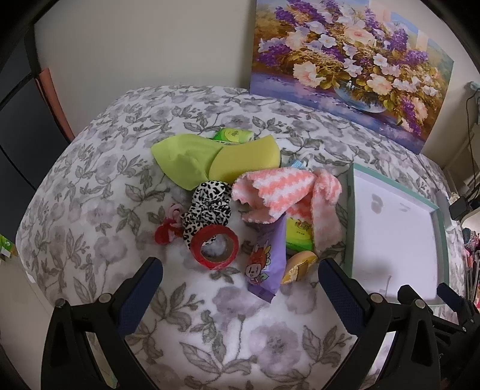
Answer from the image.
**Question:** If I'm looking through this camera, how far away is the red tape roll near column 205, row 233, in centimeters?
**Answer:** 20

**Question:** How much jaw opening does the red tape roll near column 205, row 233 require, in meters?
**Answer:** 0.05

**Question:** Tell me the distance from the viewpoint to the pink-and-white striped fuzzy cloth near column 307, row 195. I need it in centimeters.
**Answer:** 21

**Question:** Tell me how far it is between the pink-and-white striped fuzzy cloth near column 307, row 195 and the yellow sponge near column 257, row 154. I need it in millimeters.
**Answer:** 84

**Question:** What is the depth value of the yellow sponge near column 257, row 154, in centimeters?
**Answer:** 24

